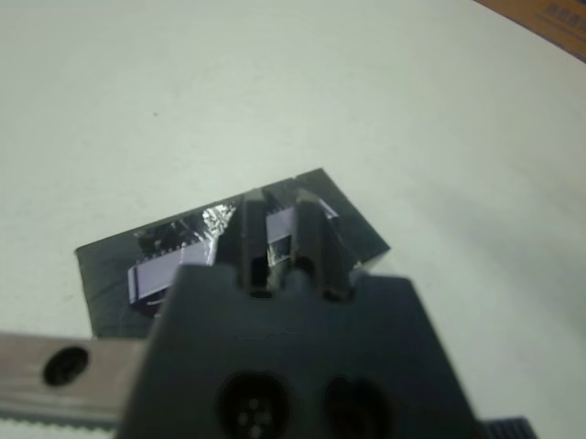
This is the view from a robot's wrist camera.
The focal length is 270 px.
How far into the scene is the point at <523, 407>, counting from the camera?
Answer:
about 10.4 cm
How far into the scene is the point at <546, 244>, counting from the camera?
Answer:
about 16.1 cm
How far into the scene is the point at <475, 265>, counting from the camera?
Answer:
about 14.3 cm
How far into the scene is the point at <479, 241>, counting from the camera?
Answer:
about 15.4 cm
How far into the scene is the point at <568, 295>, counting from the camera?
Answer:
about 14.0 cm
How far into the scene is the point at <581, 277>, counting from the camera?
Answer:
about 14.9 cm
